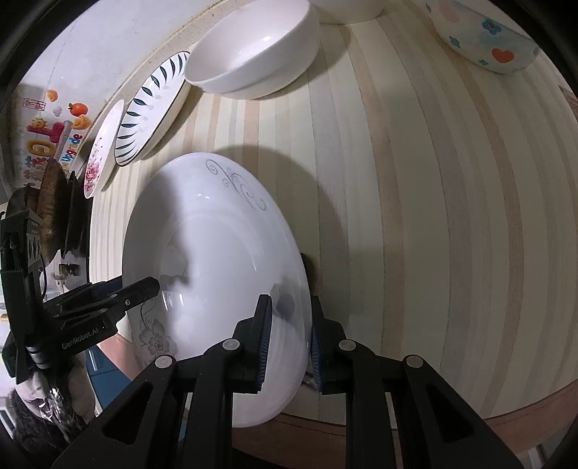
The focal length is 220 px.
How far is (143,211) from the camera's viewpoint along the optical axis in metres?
0.166

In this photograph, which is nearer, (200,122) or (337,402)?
(337,402)

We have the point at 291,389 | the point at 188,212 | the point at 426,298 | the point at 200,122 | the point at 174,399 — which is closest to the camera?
the point at 174,399

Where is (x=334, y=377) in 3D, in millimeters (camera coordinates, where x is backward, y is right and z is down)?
(-63, 15, 44)

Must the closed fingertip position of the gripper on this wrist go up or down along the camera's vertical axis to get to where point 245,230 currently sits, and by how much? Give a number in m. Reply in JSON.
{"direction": "up", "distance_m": 0.045}

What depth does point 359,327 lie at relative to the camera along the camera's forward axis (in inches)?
5.36

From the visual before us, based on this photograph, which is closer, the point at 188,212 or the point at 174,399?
the point at 174,399

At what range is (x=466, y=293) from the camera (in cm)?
10.7

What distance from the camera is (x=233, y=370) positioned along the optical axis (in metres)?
0.066

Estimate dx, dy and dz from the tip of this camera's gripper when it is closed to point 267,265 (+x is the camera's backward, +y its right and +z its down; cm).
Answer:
(-0.4, -1.4, -2.3)

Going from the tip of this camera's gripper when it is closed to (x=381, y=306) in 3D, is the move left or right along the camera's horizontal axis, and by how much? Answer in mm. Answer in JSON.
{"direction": "right", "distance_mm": 58}

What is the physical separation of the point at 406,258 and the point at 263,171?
12.3 cm

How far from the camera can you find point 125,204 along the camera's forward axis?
0.268 metres

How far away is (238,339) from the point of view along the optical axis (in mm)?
81

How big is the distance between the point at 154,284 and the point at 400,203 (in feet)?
0.676

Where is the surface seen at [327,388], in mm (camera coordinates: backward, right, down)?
(-63, 13, 48)

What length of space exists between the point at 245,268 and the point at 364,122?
133 millimetres

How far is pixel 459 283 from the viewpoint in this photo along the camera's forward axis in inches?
4.34

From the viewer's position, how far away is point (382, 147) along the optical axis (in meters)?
0.133

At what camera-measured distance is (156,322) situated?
0.172 metres

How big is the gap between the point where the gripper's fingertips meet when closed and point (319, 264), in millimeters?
36

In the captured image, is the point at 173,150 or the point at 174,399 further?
the point at 173,150

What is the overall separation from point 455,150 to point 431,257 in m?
0.077

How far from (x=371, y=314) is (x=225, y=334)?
0.346 feet

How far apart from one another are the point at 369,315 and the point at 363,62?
0.202m

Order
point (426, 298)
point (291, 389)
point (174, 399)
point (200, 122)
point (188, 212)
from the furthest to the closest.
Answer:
1. point (200, 122)
2. point (188, 212)
3. point (426, 298)
4. point (291, 389)
5. point (174, 399)

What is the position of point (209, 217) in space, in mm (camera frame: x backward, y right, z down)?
(-156, -58, -20)
